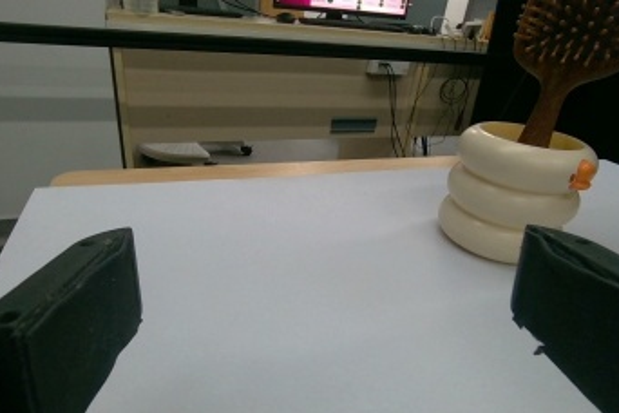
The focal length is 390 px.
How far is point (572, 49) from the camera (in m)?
0.285
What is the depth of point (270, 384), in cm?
20.1
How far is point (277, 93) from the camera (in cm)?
145.7
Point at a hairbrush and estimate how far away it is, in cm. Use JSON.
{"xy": [578, 38], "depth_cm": 28.2}
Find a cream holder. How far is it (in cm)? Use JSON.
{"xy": [514, 183], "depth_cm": 29.2}
